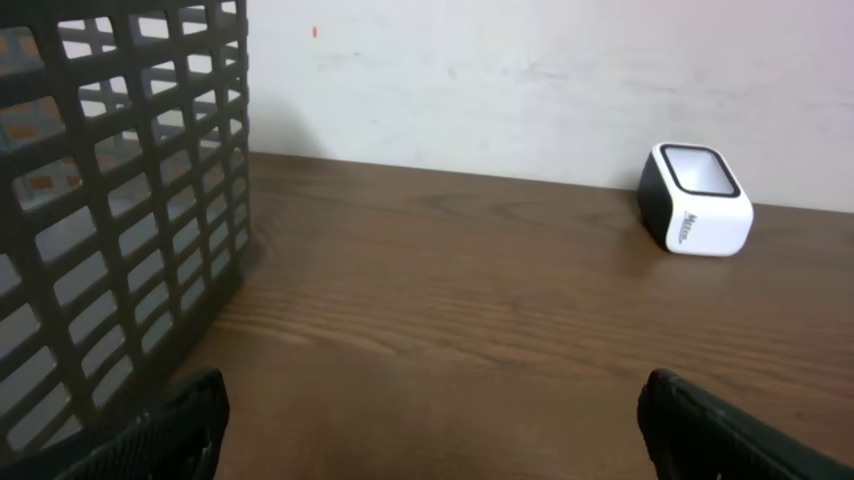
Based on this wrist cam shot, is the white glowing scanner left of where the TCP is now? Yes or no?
no
